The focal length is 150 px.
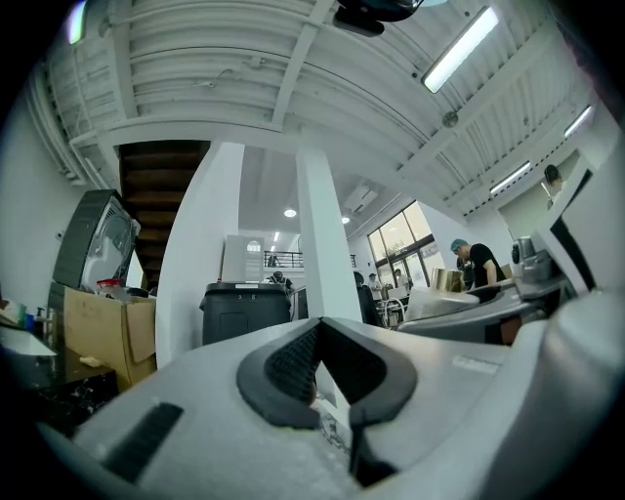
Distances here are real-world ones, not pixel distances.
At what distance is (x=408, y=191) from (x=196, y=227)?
2.830 metres

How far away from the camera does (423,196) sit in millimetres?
2296

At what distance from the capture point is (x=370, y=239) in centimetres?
687.7

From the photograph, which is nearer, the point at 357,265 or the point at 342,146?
the point at 342,146

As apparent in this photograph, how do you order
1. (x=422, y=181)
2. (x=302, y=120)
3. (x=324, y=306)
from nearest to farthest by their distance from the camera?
(x=324, y=306)
(x=302, y=120)
(x=422, y=181)

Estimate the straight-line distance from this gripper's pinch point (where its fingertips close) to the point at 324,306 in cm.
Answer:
59.8

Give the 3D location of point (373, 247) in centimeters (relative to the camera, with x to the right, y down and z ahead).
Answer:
(272.3, -5.5, 669.0)

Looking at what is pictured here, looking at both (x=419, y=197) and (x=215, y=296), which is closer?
(x=215, y=296)

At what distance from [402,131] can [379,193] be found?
404.2cm

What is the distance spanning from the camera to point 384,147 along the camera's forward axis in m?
1.606

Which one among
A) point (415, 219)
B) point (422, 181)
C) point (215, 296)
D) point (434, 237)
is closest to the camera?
point (215, 296)

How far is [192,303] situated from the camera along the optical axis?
0.831m

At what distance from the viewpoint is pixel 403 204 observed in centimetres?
552.3

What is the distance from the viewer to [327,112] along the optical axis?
3.960 ft

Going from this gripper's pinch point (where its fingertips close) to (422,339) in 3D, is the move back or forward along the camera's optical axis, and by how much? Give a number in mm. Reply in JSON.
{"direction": "back", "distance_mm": 47}

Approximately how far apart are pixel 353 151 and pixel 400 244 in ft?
17.184

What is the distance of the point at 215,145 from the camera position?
3.478ft

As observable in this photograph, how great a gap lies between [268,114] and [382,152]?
1.475 meters

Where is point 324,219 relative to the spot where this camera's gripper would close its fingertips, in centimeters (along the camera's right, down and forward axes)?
(4.7, -23.2, 77.0)

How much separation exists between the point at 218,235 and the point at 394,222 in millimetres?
6485

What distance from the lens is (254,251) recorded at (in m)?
1.944

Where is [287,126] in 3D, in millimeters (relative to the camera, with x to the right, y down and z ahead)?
(-286, -1256, 1250)

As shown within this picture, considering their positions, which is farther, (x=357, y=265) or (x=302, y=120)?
(x=357, y=265)

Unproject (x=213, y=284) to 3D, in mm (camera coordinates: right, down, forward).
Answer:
(-578, 204, 730)

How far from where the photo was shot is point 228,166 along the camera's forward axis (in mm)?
1506

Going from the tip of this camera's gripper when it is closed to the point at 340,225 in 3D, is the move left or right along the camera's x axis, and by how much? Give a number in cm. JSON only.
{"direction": "right", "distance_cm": 14.7}

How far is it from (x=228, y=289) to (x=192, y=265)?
1.296ft
